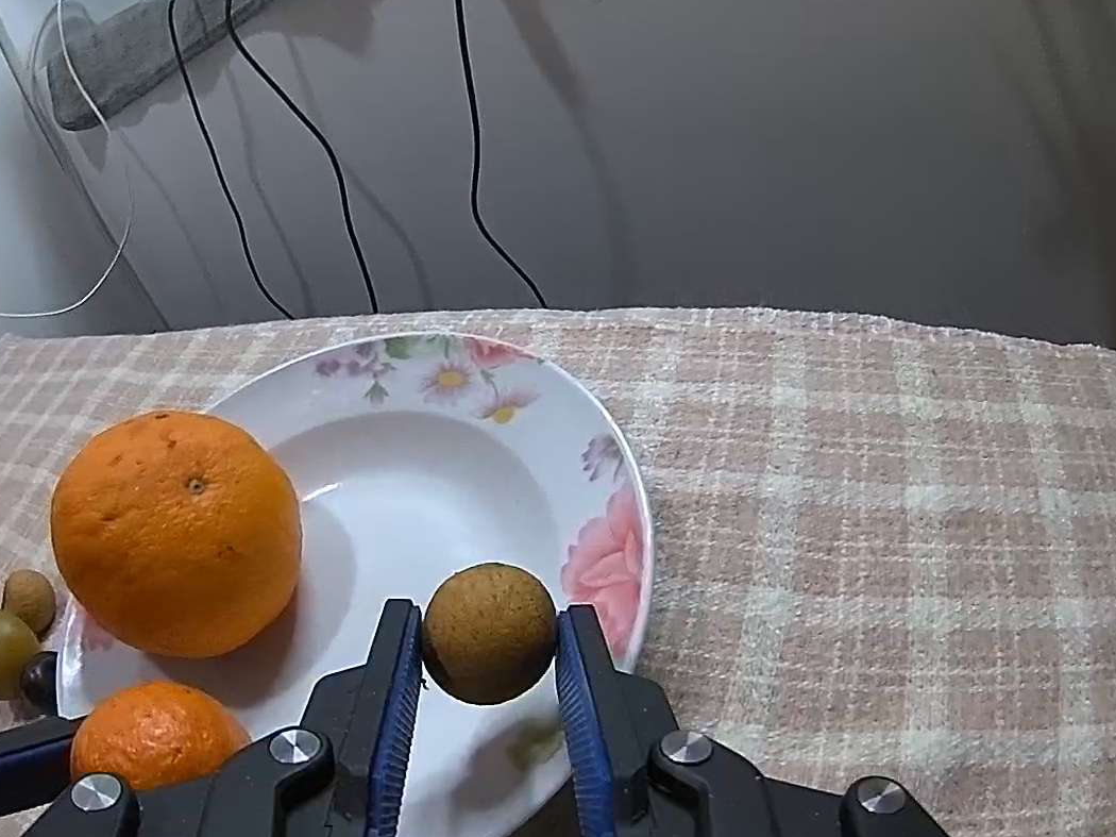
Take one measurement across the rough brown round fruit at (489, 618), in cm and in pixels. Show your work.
Actual size ≈ 2.7 cm
Edges: (489, 563), (489, 705)
Size in the image = 705 - 563 = 142 px
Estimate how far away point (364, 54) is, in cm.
37.0
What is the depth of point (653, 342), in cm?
23.8
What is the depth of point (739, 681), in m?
0.148
